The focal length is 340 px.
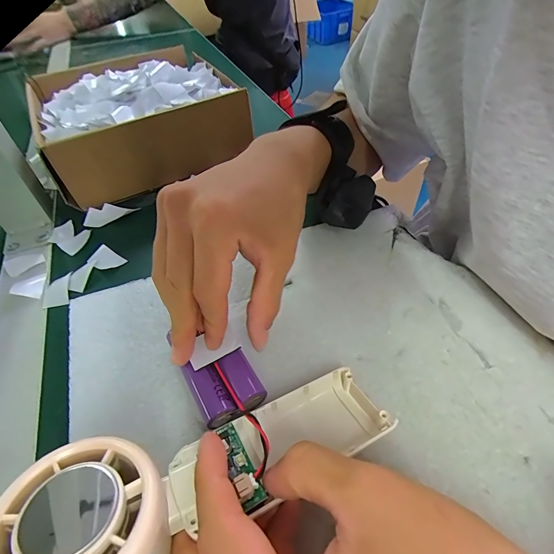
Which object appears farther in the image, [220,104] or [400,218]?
[220,104]

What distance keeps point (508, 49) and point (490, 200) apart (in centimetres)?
7.5

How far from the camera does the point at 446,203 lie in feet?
0.860

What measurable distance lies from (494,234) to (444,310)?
57 mm

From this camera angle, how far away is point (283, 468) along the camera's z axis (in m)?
0.134

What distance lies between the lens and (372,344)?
0.710ft

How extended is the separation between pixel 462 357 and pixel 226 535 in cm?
16.6

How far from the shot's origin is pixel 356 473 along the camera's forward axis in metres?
0.119

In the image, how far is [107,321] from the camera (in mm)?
236

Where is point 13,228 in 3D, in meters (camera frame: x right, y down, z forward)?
(-0.248, -0.046, 0.318)

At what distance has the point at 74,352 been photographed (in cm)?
22.1

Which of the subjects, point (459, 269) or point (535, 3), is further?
point (459, 269)

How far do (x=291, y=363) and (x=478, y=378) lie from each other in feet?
0.357

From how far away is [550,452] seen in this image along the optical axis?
170 mm

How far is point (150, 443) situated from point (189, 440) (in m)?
0.021

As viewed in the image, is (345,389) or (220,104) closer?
(345,389)

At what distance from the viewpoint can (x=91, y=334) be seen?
23.0cm

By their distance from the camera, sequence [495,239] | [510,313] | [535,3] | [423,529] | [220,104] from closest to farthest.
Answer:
[423,529], [535,3], [495,239], [510,313], [220,104]

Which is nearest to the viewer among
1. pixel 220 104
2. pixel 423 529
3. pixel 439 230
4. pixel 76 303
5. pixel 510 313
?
pixel 423 529

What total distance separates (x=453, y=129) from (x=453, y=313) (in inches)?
4.83

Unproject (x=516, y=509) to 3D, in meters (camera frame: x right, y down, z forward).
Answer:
(0.110, 0.107, 0.155)

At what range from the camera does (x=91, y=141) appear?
29.9 cm

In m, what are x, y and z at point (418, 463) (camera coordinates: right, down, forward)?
(0.072, 0.095, 0.172)
